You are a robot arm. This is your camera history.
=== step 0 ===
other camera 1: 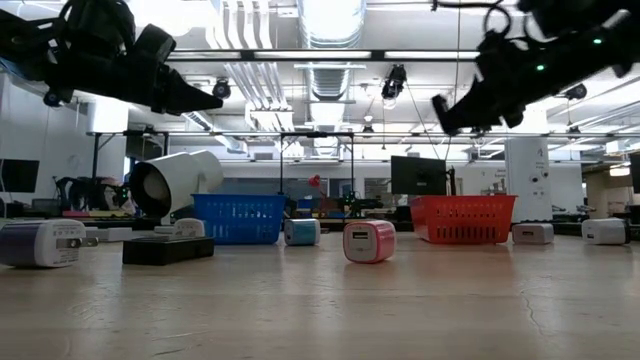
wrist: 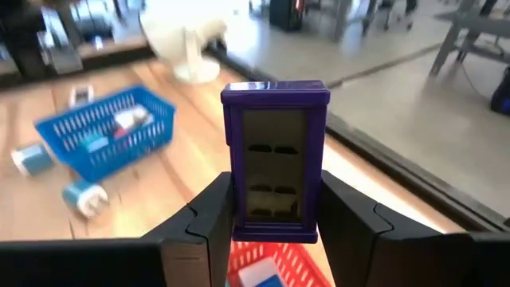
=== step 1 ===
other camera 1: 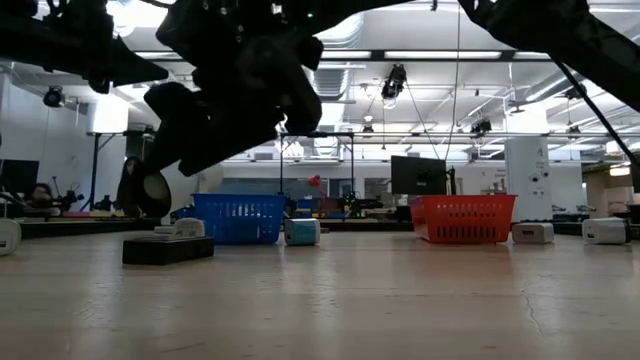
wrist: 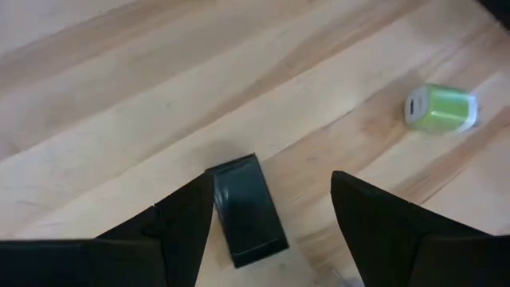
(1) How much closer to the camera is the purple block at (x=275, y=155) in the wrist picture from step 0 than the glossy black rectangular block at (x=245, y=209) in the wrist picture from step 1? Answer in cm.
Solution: 6.2 cm.
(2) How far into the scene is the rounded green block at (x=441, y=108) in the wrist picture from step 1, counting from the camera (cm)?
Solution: 18.2 cm.
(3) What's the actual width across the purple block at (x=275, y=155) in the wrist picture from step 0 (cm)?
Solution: 3.3 cm.
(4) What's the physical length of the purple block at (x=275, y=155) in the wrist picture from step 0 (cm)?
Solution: 6.2 cm.
